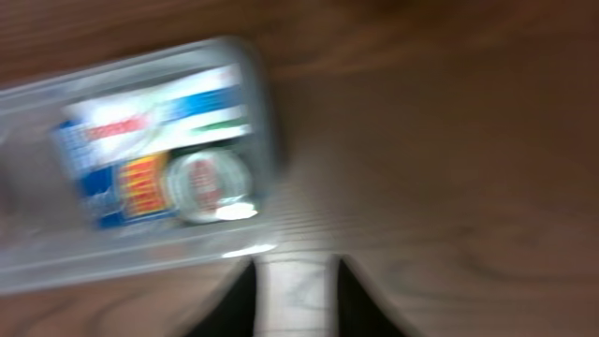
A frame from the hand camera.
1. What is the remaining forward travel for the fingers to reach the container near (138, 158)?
161 mm
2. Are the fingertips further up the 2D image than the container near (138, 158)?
No
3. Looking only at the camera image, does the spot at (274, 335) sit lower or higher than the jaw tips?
Lower
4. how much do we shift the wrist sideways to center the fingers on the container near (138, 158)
Left: 134 mm
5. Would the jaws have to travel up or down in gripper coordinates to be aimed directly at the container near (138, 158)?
Down
